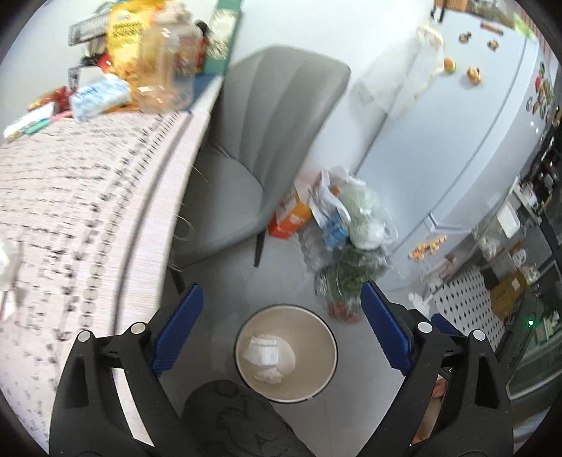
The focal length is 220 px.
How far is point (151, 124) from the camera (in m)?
0.292
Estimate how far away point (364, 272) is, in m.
0.797
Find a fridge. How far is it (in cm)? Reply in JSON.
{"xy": [439, 164], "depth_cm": 58.8}
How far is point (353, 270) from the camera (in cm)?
82.0
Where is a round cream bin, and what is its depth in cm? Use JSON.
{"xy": [307, 334], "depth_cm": 53.9}
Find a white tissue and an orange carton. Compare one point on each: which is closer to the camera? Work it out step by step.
White tissue: pixel (270, 375), depth ~ 53.9 cm
Orange carton: pixel (291, 213), depth ~ 100.9 cm
Compare the depths: 53.9 < 100.9
Answer: white tissue
